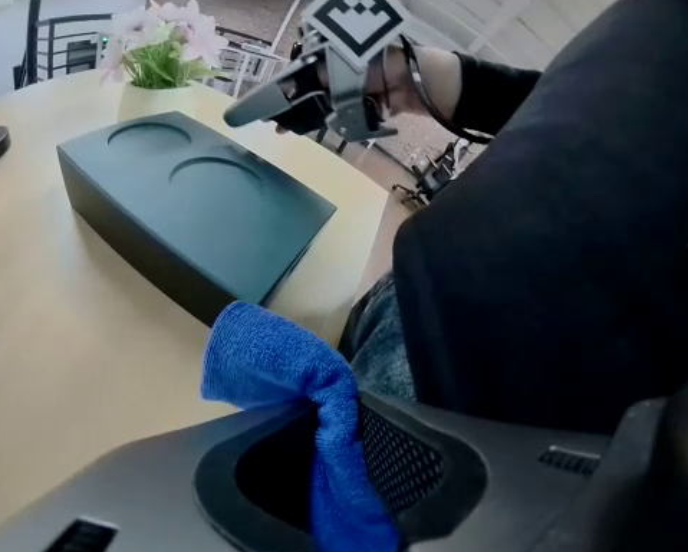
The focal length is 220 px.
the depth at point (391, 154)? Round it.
424 cm
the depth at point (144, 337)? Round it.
12 cm
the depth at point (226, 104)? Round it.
43 cm
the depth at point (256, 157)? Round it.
21 cm
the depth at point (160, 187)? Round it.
12 cm
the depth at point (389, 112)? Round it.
19 cm
